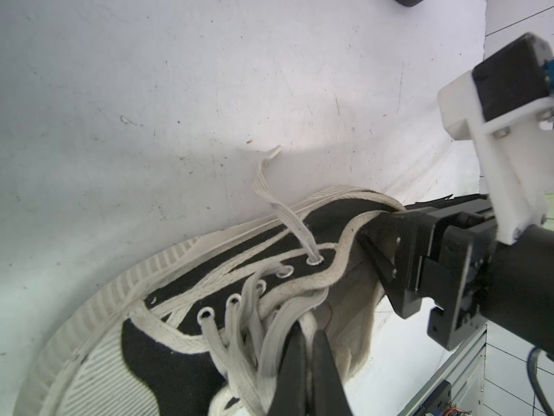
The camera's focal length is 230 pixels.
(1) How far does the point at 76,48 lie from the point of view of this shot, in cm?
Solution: 12.7 centimetres
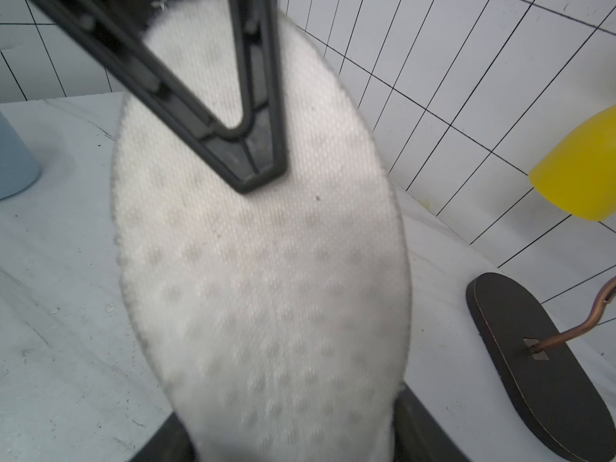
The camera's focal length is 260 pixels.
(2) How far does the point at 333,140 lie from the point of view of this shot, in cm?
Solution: 6.2 centimetres
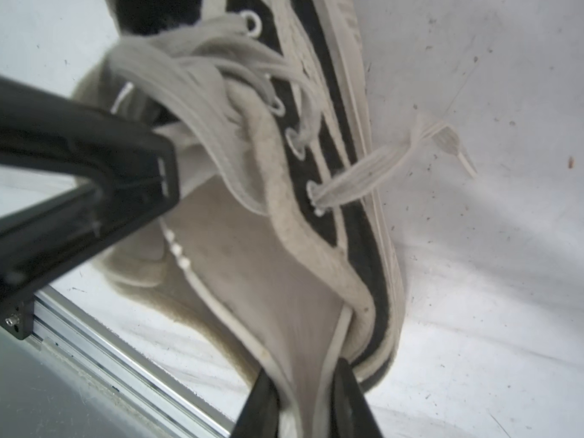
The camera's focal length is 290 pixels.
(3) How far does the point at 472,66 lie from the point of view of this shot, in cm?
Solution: 12.1 centimetres
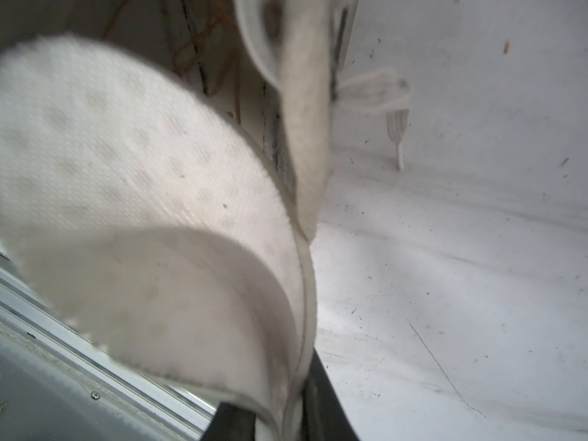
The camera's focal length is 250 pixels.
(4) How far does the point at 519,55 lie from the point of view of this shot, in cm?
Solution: 11.9 centimetres
